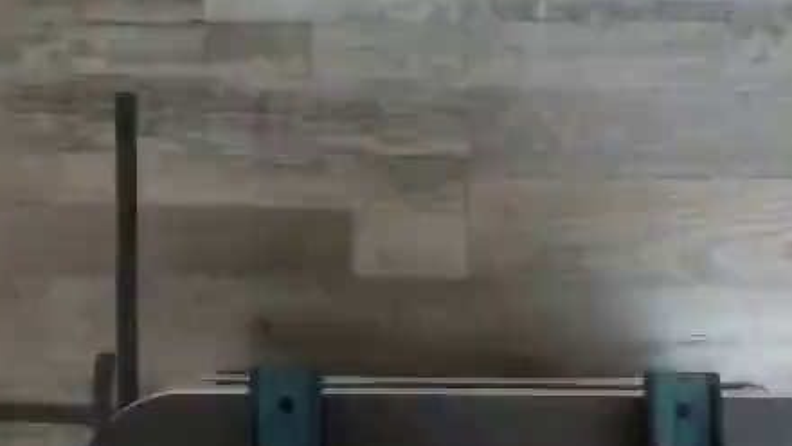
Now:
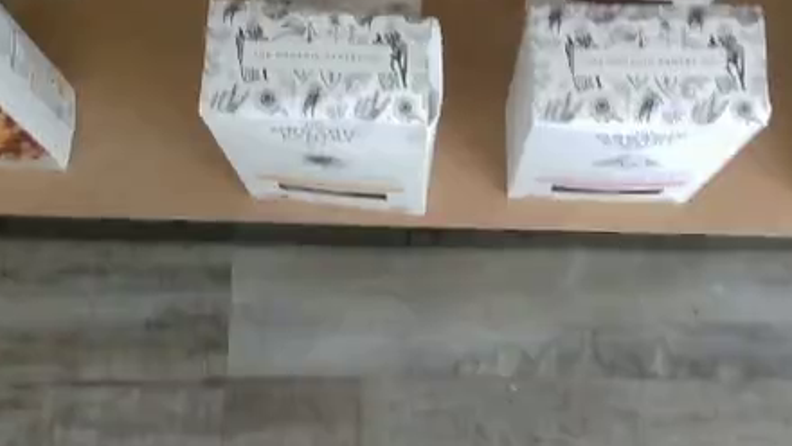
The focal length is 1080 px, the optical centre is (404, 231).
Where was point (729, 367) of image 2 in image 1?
[597, 12]
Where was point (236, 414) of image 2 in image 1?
[212, 48]
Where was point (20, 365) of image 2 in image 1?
[42, 9]
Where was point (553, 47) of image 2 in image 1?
out of view
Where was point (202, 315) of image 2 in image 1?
out of view
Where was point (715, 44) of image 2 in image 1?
out of view
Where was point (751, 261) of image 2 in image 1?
out of view
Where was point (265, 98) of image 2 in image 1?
out of view
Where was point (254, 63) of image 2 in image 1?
out of view
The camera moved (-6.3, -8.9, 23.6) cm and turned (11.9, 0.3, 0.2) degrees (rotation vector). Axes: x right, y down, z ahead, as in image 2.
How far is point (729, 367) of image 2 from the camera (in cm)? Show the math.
Match in image 1: (597, 12)
Lens distortion: small
Without the rotation = (597, 12) rotated by (-11.9, -0.3, -0.2) degrees = (587, 239)
Shift in x = 587 - 729 = -142 px
Pixels from centre = 587 - 404 = 183 px
Depth = (focal length * move right - pixels from centre * move ahead) / shift = (1080 * (-6.3) - 183 * 23.6) / (-142) = (-6804 - 4318.8) / (-142) = -11122.8 / (-142) = 78.3 cm
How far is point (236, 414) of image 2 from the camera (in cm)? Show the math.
Match in image 1: (212, 48)
Lens distortion: small
Without the rotation = (212, 48) rotated by (-11.9, -0.3, -0.2) degrees = (208, 275)
Shift in y = 275 - 414 = -139 px
Pixels from centre = 275 - 231 = 44 px
Depth = (focal length * move down - pixels from centre * move ahead) / shift = (1080 * (-8.9) - 44 * 23.6) / (-139) = (-9612 - 1038.4) / (-139) = -10650.4 / (-139) = 76.6 cm
